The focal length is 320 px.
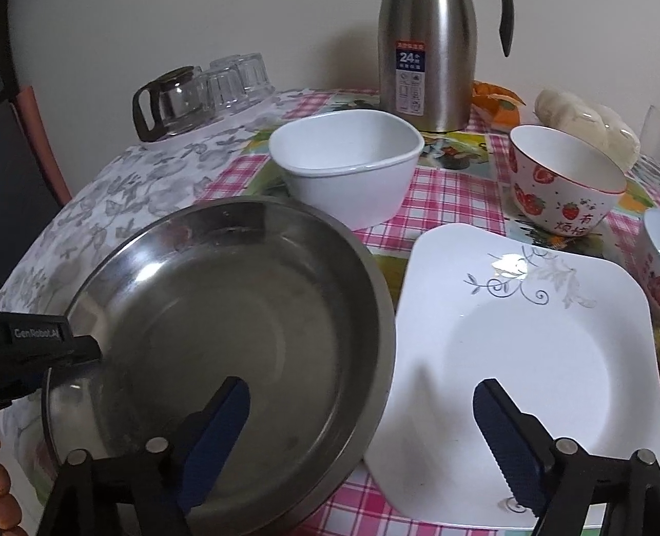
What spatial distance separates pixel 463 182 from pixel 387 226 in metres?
0.101

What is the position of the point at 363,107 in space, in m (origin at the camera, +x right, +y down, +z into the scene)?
(0.046, -0.246, 0.435)

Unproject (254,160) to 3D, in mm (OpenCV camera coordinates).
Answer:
(-87, -122, 338)

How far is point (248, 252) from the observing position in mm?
227

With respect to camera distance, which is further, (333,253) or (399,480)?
(333,253)

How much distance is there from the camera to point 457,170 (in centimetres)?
28.6

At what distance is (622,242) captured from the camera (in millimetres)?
199

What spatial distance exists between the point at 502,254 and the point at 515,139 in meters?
0.117

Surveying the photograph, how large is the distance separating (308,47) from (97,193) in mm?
449

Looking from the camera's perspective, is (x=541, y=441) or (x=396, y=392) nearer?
(x=541, y=441)

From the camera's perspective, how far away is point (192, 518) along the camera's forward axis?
10.3 centimetres

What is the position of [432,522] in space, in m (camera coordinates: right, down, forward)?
(0.035, 0.092, 0.082)

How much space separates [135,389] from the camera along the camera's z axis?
0.165m

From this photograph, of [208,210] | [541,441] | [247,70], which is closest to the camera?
[541,441]

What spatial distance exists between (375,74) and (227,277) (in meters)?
0.488

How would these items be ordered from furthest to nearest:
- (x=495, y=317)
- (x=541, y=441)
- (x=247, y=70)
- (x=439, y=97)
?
(x=247, y=70), (x=439, y=97), (x=495, y=317), (x=541, y=441)

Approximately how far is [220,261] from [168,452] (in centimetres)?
17.7

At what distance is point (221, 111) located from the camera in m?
0.444

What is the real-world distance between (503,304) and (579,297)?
0.057 metres

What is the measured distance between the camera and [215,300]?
0.206m

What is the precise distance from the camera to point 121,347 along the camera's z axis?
0.187m

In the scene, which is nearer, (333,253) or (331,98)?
(333,253)

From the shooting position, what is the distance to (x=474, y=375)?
5.65 inches
